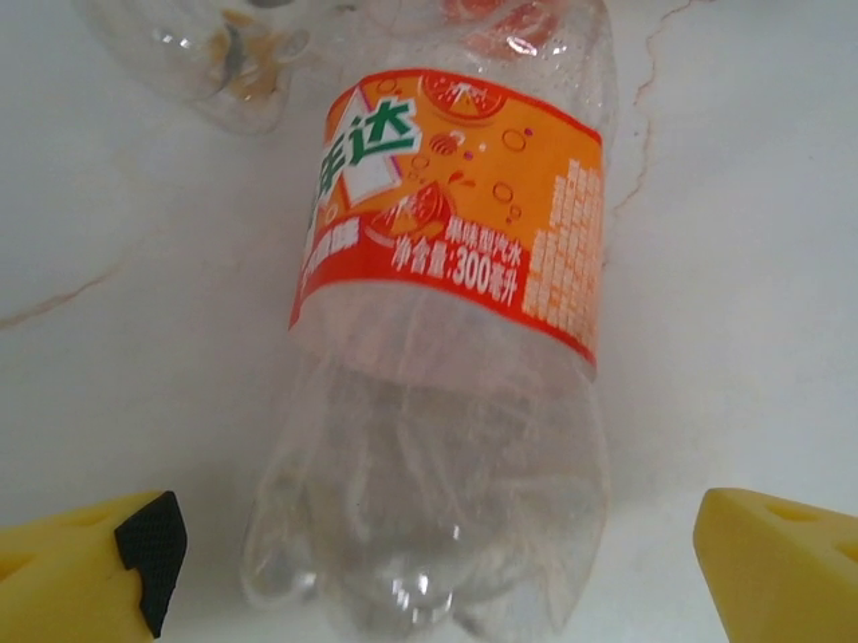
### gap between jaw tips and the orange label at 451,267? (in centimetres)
4.6

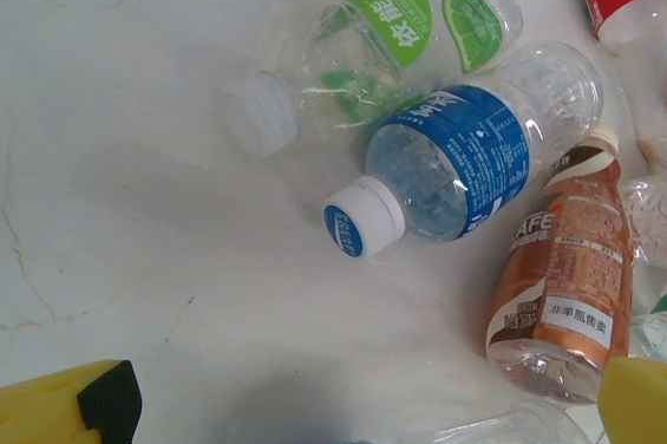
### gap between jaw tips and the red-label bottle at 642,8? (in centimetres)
33.7

